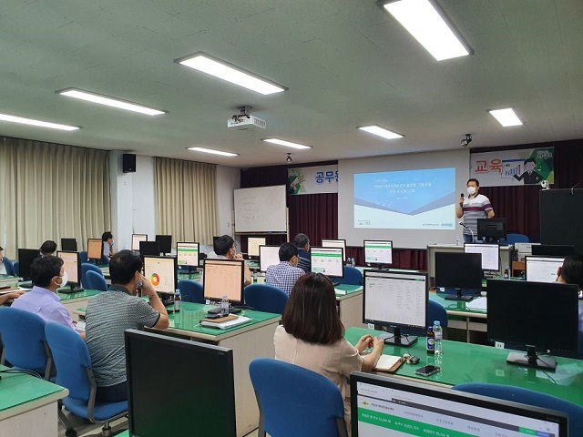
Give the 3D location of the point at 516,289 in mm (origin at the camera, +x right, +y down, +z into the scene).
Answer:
(1295, 405, 2365)

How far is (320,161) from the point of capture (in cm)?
1030

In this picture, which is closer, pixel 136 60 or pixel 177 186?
pixel 136 60

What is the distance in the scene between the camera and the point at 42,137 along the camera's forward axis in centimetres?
688

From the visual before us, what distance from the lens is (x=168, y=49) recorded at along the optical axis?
327 centimetres

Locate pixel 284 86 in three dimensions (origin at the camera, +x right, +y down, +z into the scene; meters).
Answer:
(-0.07, -1.36, 4.23)

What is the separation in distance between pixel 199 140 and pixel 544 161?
6406 millimetres

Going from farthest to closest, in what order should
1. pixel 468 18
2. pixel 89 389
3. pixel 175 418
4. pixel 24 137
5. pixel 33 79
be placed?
pixel 24 137 > pixel 33 79 > pixel 468 18 > pixel 89 389 > pixel 175 418

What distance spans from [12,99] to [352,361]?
4798 mm

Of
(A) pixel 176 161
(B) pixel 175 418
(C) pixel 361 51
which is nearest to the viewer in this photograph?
(B) pixel 175 418

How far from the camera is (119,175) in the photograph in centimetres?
833

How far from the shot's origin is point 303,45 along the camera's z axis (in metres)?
3.23

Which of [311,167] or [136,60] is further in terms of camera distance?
[311,167]

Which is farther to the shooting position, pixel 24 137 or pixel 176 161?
pixel 176 161

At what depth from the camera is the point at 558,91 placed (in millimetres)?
4520

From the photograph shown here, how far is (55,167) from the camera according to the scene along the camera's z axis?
750 centimetres

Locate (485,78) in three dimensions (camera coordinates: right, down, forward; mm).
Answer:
(1913, -1382, 4070)

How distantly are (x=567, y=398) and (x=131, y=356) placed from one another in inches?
73.4

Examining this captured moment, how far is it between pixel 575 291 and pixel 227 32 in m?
2.74

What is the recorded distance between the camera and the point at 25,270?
5.17 meters

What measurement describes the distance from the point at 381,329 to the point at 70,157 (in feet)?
22.6

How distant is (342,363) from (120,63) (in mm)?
3149

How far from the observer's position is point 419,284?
2.65m
